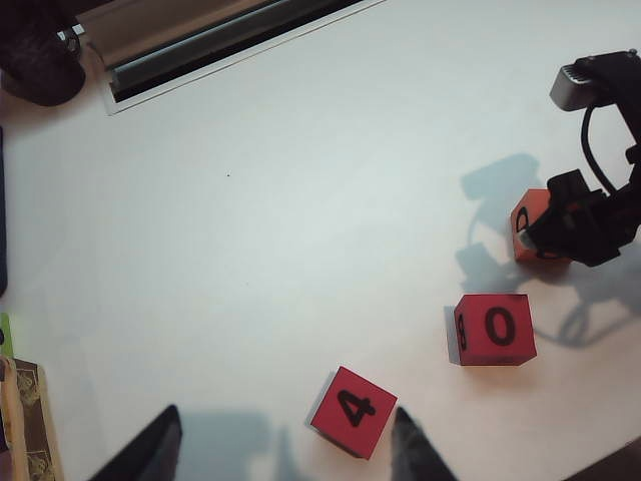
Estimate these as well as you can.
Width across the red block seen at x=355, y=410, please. 50 millimetres
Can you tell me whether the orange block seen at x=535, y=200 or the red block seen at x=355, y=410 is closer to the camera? The red block
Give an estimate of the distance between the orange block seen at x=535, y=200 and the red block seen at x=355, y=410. 240 millimetres
